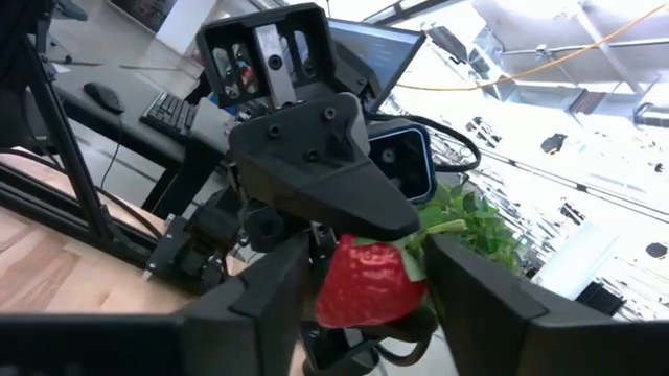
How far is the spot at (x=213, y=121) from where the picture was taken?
About 1.15m
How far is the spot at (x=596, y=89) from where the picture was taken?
About 3.55m
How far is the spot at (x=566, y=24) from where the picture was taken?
About 3.13m
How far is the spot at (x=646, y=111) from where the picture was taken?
About 3.08m
